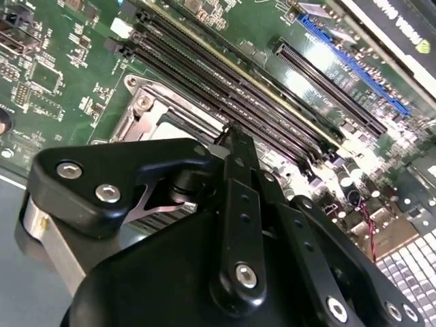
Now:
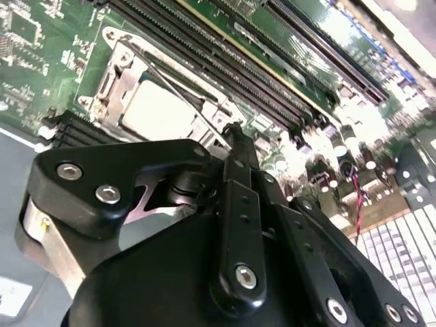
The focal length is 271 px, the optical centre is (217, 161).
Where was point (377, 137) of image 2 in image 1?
[377, 168]
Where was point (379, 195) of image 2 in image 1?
[385, 222]
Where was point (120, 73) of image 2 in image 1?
[139, 116]
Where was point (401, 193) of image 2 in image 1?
[407, 218]
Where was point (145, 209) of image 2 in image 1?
on the gripper
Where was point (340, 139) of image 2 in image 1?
[345, 172]
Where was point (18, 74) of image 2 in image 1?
[31, 121]
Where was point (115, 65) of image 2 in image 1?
[133, 109]
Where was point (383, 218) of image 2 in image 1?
[394, 244]
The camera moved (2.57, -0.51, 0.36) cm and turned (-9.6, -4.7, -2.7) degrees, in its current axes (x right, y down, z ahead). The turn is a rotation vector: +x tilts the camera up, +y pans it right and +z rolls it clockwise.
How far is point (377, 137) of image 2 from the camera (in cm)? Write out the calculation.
In image 1: (377, 168)
Lens distortion: small
With the camera's turn undone = (377, 168) rotated by (9.6, 4.7, 2.7) degrees = (411, 130)
Shift in x = 411 − 377 = 34 px
Pixels from centre = 411 − 217 = 194 px
Depth = (focal length × move right − pixels from centre × move ahead) ÷ shift = (271 × 2.57 − 194 × 0.36) ÷ 34 = (696.47 − 69.84) ÷ 34 = 626.63 ÷ 34 = 18.4 cm
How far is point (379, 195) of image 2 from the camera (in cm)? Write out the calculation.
In image 1: (385, 222)
Lens distortion: small
With the camera's turn undone = (385, 222) rotated by (9.6, 4.7, 2.7) degrees = (410, 186)
Shift in x = 410 − 379 = 31 px
Pixels from centre = 410 − 217 = 193 px
Depth = (focal length × move right − pixels from centre × move ahead) ÷ shift = (271 × 2.57 − 193 × 0.36) ÷ 31 = (696.47 − 69.48) ÷ 31 = 626.99 ÷ 31 = 20.2 cm
